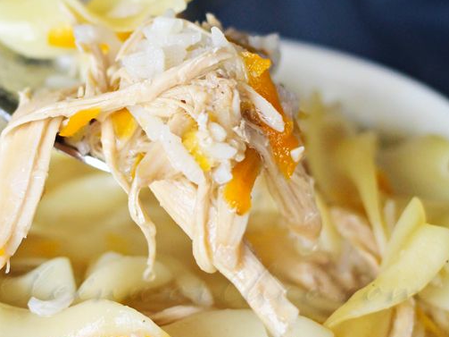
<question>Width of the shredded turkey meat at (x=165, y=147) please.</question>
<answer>5.3 centimeters</answer>
